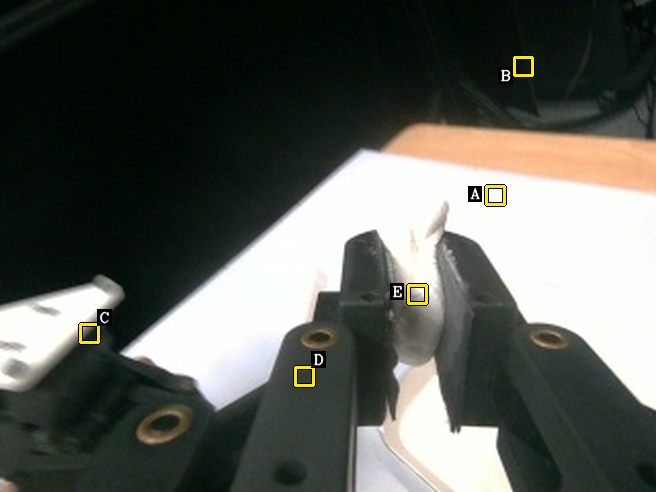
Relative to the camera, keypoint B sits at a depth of 138.6 cm.
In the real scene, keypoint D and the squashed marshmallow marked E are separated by 3.9 cm, point to point.
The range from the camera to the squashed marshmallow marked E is 9.4 cm.
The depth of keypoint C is 21.5 cm.
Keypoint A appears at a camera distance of 41.8 cm.
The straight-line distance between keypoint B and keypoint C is 152.0 cm.
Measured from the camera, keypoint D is 6.2 cm away.
